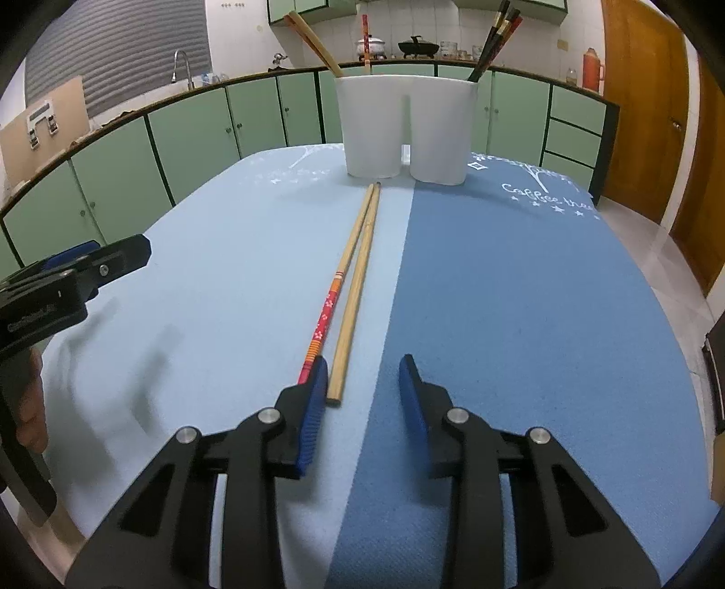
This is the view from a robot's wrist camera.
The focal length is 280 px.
Which is at less depth: the spot at [500, 121] or the spot at [482, 335]? Tell me briefly. That's the spot at [482, 335].
the camera and the spot at [316, 159] more than 20 cm apart? Yes or no? Yes
Estimate depth: the spot at [265, 388]. Report lengths in centimetres. Tell me briefly. I'd estimate 12.4 cm.
Let me know whether the spot at [147, 252] is farther from the camera than 19 cm. Yes or no? No
Give me the range from the camera to the spot at [306, 215]. Report lengths in centimetres. Tell me briefly. 24.4 cm from the camera.
What depth would a depth sensor at the camera report for the spot at [301, 81]? Report lengths in centimetres. Tell me briefly. Looks like 154.9 cm.
